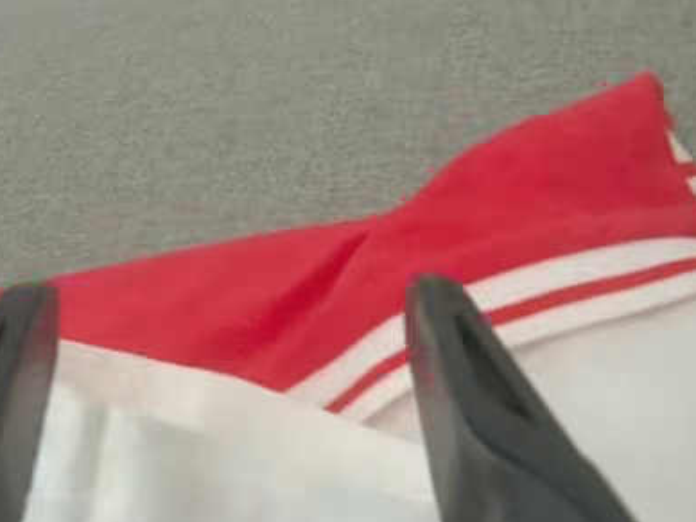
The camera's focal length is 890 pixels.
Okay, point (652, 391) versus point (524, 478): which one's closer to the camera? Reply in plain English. Comparing how far point (652, 391) and point (524, 478) are from the camera, the nearer is point (524, 478).
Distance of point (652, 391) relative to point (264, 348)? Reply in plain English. Measured in 3D, the distance from point (264, 348) to point (652, 391) is 2.9 inches.
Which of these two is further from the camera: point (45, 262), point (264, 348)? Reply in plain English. Of point (45, 262) and point (264, 348), the one sitting further away is point (45, 262).
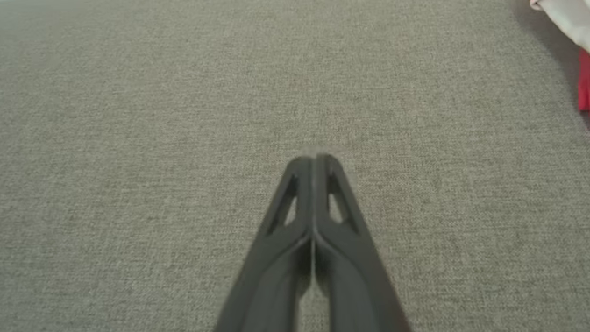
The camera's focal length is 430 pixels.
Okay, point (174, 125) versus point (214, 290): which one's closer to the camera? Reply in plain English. Comparing how far point (174, 125) and point (214, 290) are from the camera, the nearer is point (214, 290).
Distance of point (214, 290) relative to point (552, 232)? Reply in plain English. Measured in 3D, the distance from point (552, 232) to point (214, 290) is 4.8 inches.
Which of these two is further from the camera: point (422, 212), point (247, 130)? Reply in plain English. Of point (422, 212) and point (247, 130), the one sitting further away is point (247, 130).
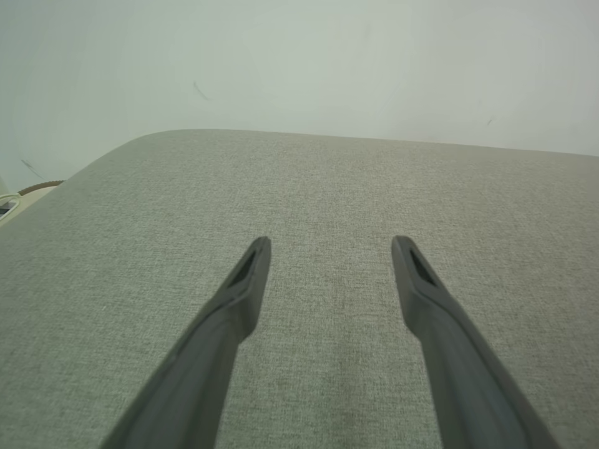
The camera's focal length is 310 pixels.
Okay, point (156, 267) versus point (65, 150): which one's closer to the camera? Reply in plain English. Comparing how far point (156, 267) and point (65, 150) are from the camera, the nearer is point (156, 267).
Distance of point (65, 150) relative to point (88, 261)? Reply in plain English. Measured in 3D, the distance from point (88, 261) to point (65, 150) is 23.4 inches.
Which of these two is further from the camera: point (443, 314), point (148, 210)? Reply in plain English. Of point (443, 314) and point (148, 210), the one sitting further away is point (148, 210).
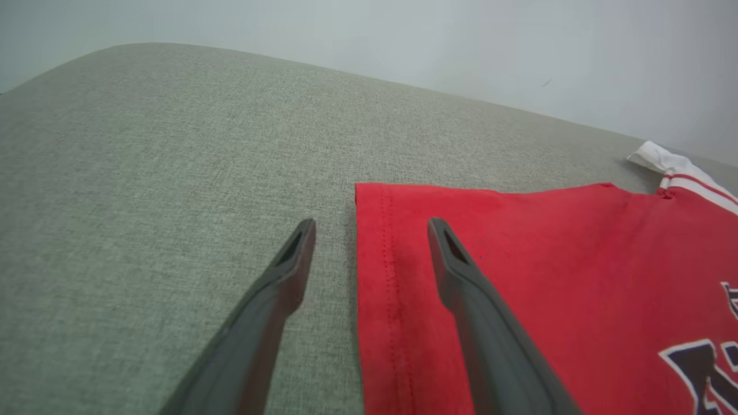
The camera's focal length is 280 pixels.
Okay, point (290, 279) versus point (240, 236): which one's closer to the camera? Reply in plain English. Comparing how far point (290, 279) and point (240, 236) are from the camera, the nearer is point (290, 279).
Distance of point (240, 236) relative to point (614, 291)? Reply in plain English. Measured in 3D, the distance from point (614, 291) to point (240, 236) is 7.6 inches.
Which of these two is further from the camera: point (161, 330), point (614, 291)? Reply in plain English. Of point (161, 330) and point (614, 291), the one sitting further away is point (614, 291).
